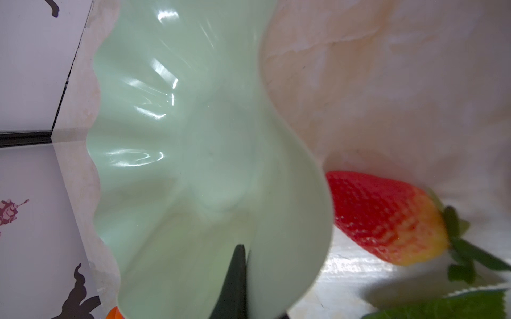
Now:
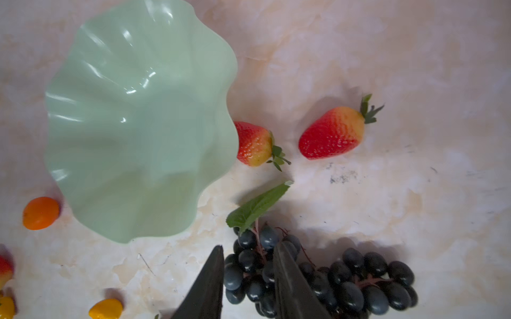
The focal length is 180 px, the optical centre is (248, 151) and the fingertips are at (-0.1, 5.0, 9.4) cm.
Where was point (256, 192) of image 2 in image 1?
[401, 287]
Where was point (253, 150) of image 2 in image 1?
[403, 249]
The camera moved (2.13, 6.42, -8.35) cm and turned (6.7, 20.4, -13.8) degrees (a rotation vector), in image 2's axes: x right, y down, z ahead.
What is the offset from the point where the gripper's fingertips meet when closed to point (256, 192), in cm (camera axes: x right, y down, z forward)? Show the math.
Same point in image 1: (401, 287)
Lens distortion: small
Without the rotation = (401, 287) rotated by (-6.7, -20.4, 13.8) degrees = (290, 318)
Shift in y = 318 - 192 = 126 px
Pixels from centre = 318 - 151 = 167 px
Depth = (focal length × move down - pixels from centre × move ahead) / shift = (180 × 6.42 - 167 × (-8.35)) / 126 = (1155.6 - (-1394.45)) / 126 = 2550.05 / 126 = 20.2 cm
Right of the camera ≈ 0.8 cm
Down from the camera ≈ 4.3 cm
Offset = (right, down, depth) - fingertips = (0.8, 4.3, 20.2) - (-0.1, 5.0, 9.4) = (0.9, -0.7, 10.8) cm
Between the fingers? no
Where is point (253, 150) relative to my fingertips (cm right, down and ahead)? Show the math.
Same point in image 1: (403, 249)
Lens distortion: small
Without the rotation = (403, 249) rotated by (-6.7, -20.4, 13.8) degrees = (297, 281)
Shift in y = 281 - 150 = 131 px
Pixels from centre = 281 - 151 = 130 px
Depth = (focal length × move down - pixels from centre × move ahead) / shift = (180 × 6.42 - 130 × (-8.35)) / 131 = (1155.6 - (-1085.5)) / 131 = 2241.1 / 131 = 17.1 cm
Right of the camera = (x - centre x) × depth / focal length = (253 - 248) × 17.1 / 180 = 0.5 cm
Down from the camera = (y - centre y) × depth / focal length = (150 - 151) × 17.1 / 180 = -0.1 cm
Offset = (right, down, depth) - fingertips = (0.5, -0.1, 17.1) - (-0.1, 5.0, 9.4) = (0.6, -5.1, 7.7) cm
Between the fingers? no
